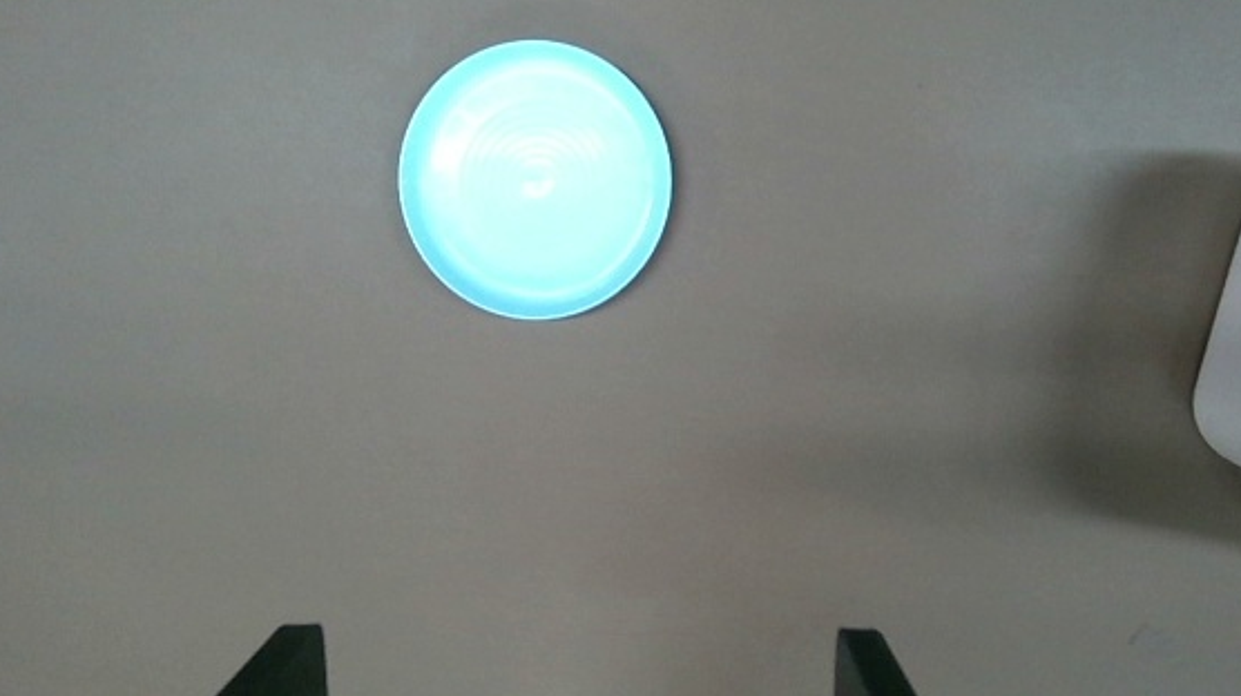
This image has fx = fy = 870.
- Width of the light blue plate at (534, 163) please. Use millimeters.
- 183 millimeters
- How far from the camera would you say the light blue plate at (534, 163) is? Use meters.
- 0.590 meters
